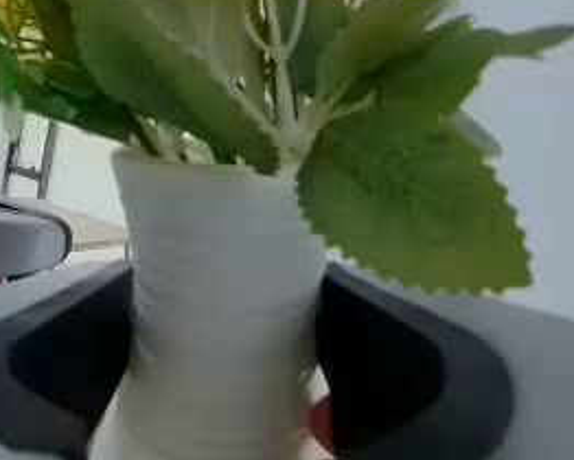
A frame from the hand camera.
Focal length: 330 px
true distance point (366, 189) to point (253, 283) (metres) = 0.033
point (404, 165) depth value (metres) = 0.066
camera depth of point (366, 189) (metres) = 0.069
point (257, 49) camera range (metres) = 0.061
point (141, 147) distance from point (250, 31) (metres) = 0.037
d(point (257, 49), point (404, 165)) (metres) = 0.039
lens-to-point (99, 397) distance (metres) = 0.083
